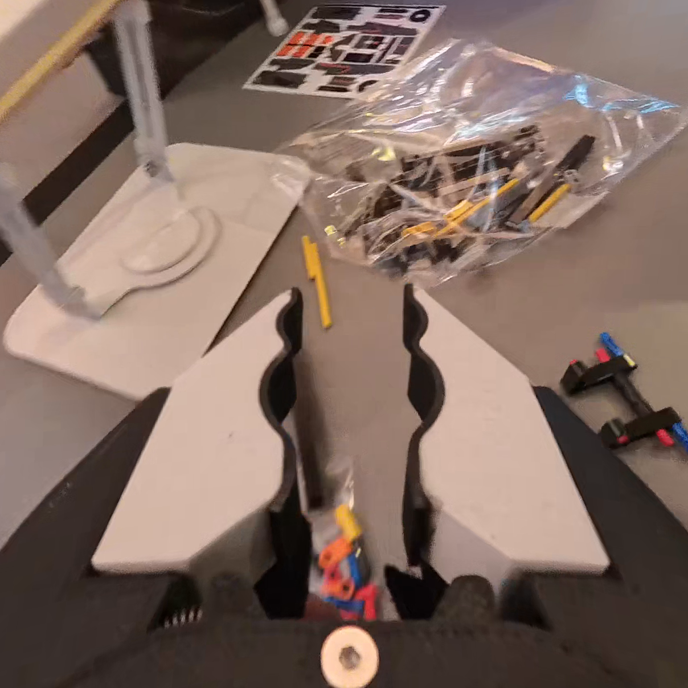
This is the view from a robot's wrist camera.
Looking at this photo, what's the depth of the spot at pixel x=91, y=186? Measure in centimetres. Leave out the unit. 42.0
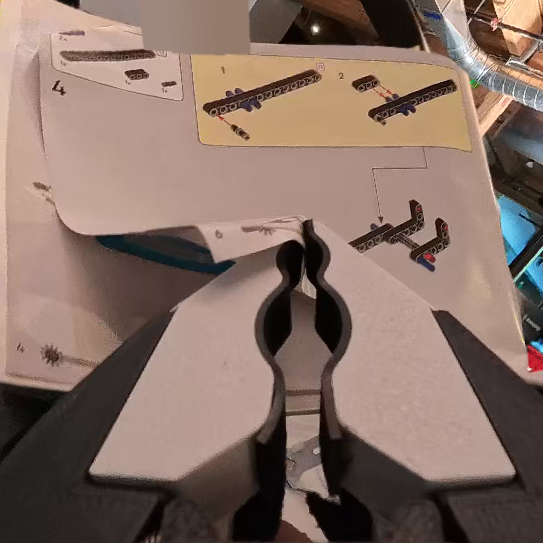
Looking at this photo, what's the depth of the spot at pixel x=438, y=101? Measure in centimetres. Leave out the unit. 22.9
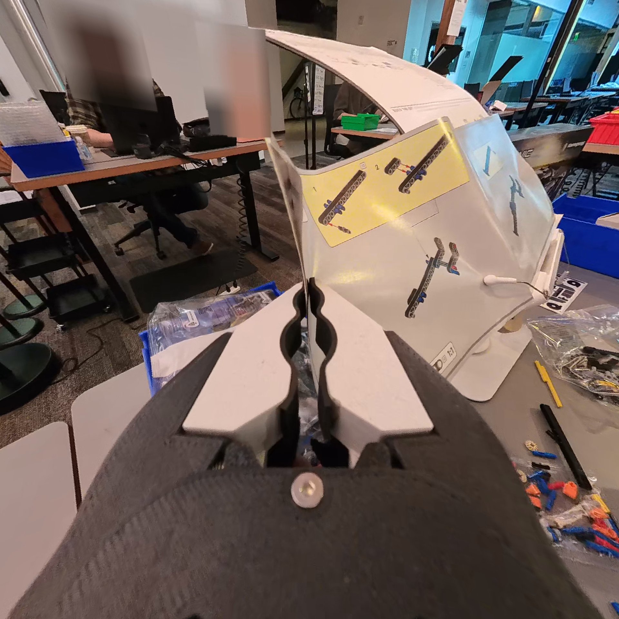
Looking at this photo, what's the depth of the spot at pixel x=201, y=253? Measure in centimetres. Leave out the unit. 208.7
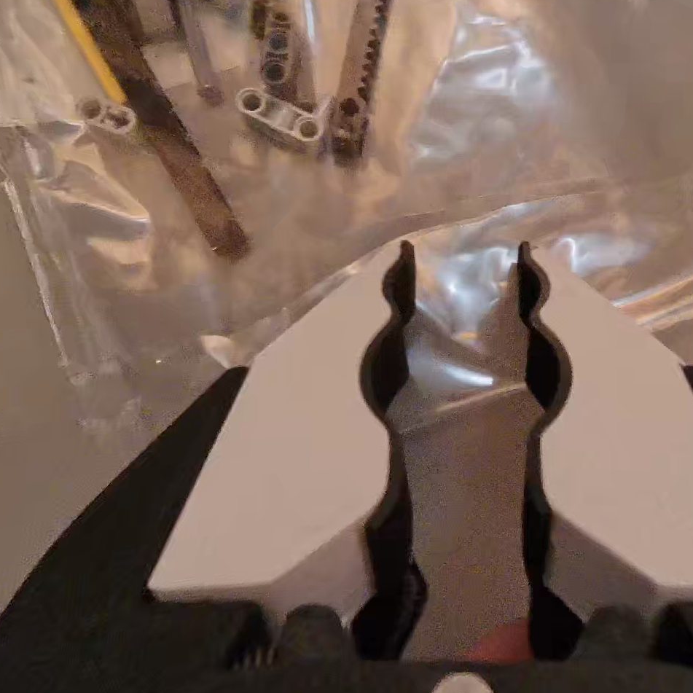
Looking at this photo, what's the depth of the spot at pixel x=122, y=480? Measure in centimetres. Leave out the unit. 8.3
